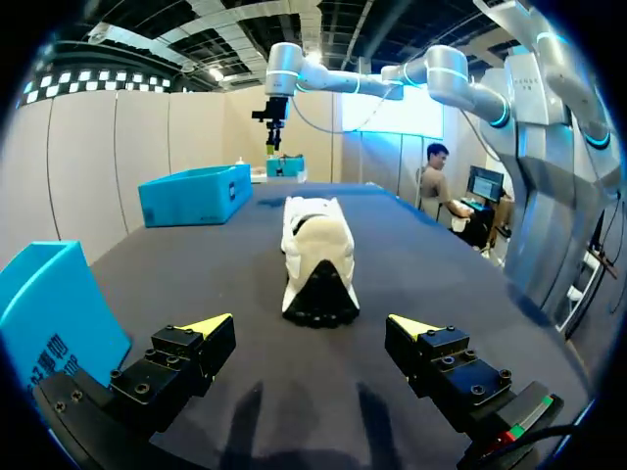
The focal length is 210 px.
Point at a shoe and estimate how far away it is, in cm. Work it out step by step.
Position in the image: (315, 246)
Opposite edges: (285, 262), (354, 261)
Size in the image = √((354 - 285)² + (262 - 261)²) = 69 px
True size ≈ 7.5 cm
Depth = focal length · true size / size in the image = 210 · 7.5 / 69 = 22.8 cm
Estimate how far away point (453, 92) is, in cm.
33.7
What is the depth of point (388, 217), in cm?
60.0
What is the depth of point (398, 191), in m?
2.247
